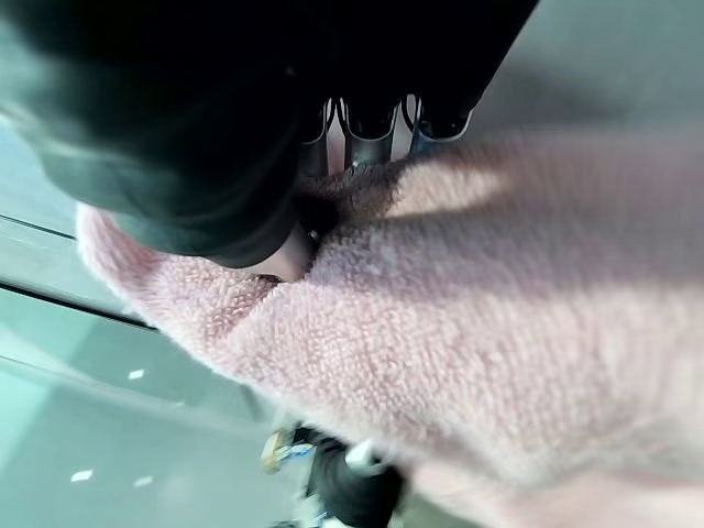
**Nearer to camera: pixel 119,218, or pixel 691,479?**
pixel 119,218

**hey which is further back, pixel 636,472 or pixel 551,233**
pixel 636,472

**How much is the distance from pixel 551,233 to pixel 636,472?**
10.4 cm

**What's the distance to pixel 408,442 from the camera position?**
10.9 cm

